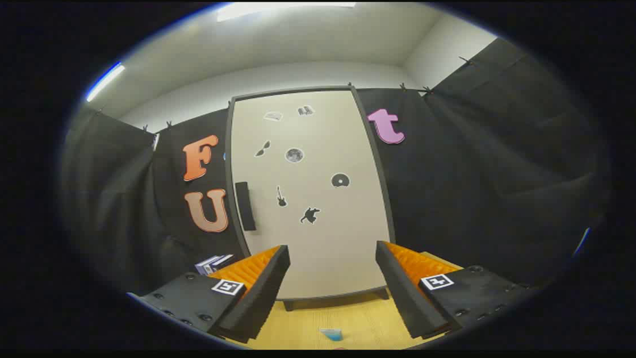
**Question:** Report the depth value at the dark vertical handle seen at x=245, y=205. Report lengths in cm. Leave out the unit.
**Answer:** 38.6

**Question:** Given the surface at x=338, y=247 and the surface at x=316, y=117, return the one farther from the camera.
**Answer:** surface at x=316, y=117

**Question:** How far is the tall cabinet seen at x=314, y=199 from me, looking through this camera (cm)? Leave out the unit.
**Answer:** 40.7

**Question:** Give me the range from the camera to the surface at x=208, y=281. Report lengths in cm. Leave out the unit.
**Answer:** 7.0

